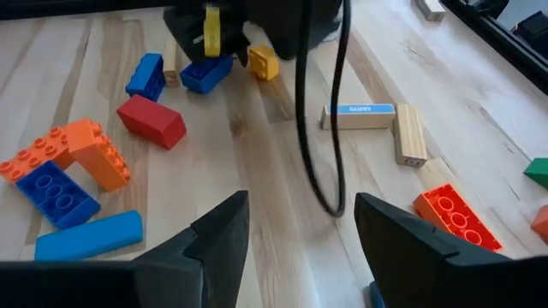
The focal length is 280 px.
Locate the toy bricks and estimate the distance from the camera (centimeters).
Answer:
[56,193], 23.9 centimeters

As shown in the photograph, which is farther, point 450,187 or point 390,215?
point 450,187

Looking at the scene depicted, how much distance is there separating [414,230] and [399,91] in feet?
1.048

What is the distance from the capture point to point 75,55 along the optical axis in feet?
1.231

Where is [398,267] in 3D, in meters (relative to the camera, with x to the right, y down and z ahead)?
(0.032, 0.030, 0.075)

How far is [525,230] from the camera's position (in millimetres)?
249

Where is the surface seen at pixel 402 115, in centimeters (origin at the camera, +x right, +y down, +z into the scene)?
(13.6, -4.5, 30.6)

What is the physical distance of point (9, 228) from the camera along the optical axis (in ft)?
0.778

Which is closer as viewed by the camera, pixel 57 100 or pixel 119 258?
pixel 119 258

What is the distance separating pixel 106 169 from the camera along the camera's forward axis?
0.786 ft

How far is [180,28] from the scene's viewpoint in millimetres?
239

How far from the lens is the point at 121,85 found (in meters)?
0.343

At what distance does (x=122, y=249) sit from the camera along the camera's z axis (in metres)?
0.230

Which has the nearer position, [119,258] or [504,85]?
[119,258]

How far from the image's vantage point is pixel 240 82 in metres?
0.352

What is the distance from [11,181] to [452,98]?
47.5 centimetres

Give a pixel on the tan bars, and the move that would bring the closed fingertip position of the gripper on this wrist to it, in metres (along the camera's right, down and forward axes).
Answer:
[409, 133], offset (0.127, -0.043, 0.182)

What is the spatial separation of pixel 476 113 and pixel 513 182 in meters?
0.096

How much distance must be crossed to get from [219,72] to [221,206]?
28.6 cm
